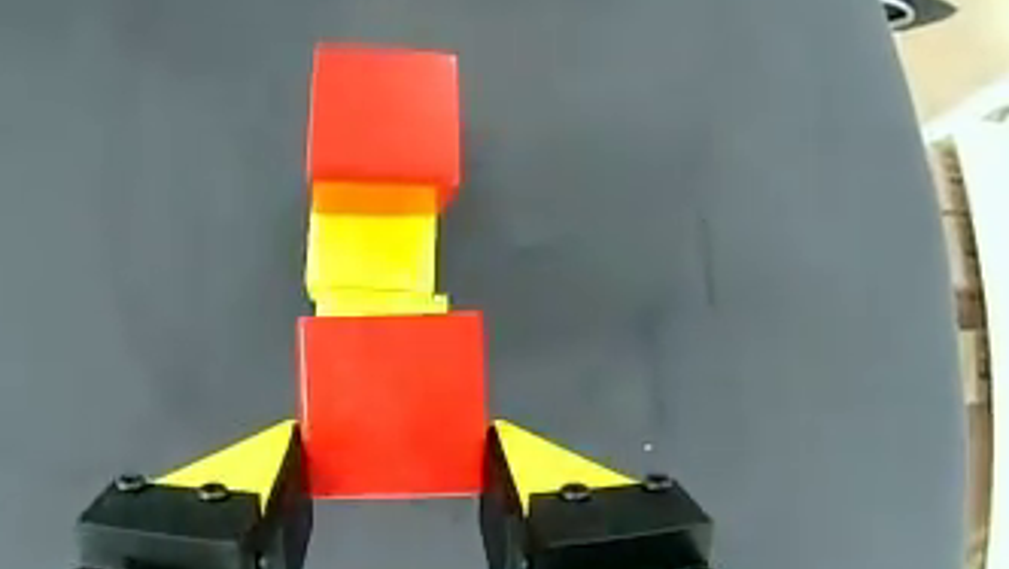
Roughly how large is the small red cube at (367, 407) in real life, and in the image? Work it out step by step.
Real size: about 3.2 cm
Edges: (298, 410), (483, 403)
Apparent size = sqrt((483 - 298)^2 + (410 - 403)^2) = 185 px
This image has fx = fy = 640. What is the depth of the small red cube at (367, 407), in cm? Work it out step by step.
Distance from the camera = focal length * real size / apparent size = 640 * 3.2 / 185 = 11.1 cm
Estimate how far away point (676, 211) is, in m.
0.261
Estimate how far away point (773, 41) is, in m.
0.299
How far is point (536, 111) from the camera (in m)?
0.267
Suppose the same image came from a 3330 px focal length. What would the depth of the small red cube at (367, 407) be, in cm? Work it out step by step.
Distance from the camera = focal length * real size / apparent size = 3330 * 3.2 / 185 = 57.6 cm
